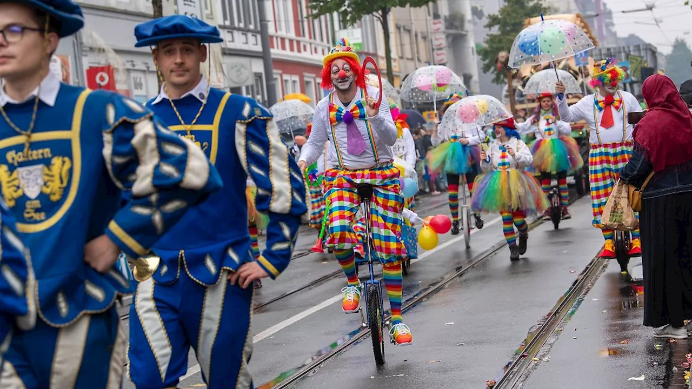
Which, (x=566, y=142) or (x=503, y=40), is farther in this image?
(x=503, y=40)

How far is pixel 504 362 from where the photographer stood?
25.6ft

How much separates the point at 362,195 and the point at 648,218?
2.02 metres

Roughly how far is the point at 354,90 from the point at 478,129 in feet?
27.4

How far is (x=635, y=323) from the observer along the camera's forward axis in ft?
29.2

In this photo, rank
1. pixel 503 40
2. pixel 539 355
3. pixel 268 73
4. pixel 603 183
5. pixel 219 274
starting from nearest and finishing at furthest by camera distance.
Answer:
pixel 219 274, pixel 539 355, pixel 603 183, pixel 268 73, pixel 503 40

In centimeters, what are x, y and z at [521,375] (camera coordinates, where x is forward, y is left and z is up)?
(732, -108, -112)

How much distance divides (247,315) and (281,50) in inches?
1595

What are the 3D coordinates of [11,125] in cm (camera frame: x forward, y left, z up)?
(363, 103, 21)

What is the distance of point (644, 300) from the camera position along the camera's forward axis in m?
8.37

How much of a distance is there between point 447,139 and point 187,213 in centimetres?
1363

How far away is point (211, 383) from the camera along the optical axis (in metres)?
4.71

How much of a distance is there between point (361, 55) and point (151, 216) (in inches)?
2066

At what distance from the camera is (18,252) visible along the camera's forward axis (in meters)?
3.58

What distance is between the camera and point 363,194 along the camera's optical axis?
8.26 m

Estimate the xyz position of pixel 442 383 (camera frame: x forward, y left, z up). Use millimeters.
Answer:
(7262, -592, -1162)

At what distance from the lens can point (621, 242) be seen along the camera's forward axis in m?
11.5

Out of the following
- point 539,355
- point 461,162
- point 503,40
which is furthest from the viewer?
point 503,40

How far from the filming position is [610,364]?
7.44m

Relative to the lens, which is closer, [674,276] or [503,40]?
[674,276]

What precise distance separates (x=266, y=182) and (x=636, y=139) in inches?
166

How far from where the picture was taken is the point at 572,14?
34844mm

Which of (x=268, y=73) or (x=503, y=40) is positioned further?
(x=503, y=40)
